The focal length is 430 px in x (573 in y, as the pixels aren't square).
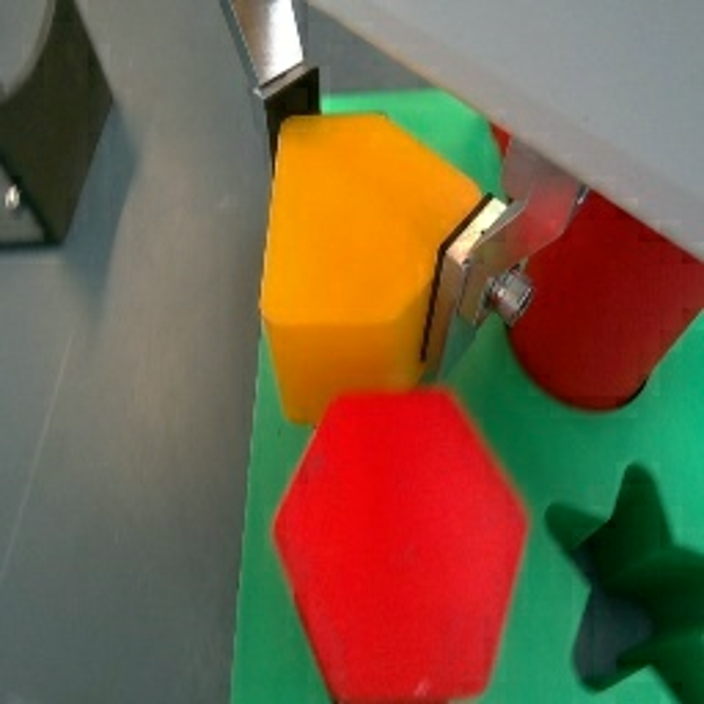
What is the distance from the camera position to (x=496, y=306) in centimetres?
10.9

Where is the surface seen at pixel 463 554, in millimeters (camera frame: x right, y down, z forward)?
(23, 29, 83)

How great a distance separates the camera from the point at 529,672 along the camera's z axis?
0.379ft

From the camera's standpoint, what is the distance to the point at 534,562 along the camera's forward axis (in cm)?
12.8

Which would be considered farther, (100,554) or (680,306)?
(100,554)

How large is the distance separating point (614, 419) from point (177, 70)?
0.347 meters

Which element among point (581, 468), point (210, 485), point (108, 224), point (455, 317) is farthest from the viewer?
point (108, 224)

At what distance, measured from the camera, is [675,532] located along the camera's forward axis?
12.9 centimetres

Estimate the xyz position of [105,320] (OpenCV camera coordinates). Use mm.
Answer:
(-133, -13, 238)

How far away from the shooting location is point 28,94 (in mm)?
238

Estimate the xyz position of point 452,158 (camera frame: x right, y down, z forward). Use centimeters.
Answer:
(5.2, -6.9, 20.3)

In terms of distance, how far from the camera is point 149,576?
0.592 ft

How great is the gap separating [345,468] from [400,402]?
0.017 metres

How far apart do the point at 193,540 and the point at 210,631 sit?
3.0 cm

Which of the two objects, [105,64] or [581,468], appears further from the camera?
[105,64]

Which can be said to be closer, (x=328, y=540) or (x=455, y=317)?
(x=328, y=540)

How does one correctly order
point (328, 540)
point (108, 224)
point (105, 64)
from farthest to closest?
point (105, 64) > point (108, 224) > point (328, 540)

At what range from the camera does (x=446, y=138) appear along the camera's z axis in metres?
0.209

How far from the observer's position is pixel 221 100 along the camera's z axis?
1.037ft

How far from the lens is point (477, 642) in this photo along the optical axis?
78 mm

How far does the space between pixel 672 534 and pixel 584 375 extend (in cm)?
4.3

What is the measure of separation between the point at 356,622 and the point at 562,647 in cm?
7.0

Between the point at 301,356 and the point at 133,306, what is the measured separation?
167 mm
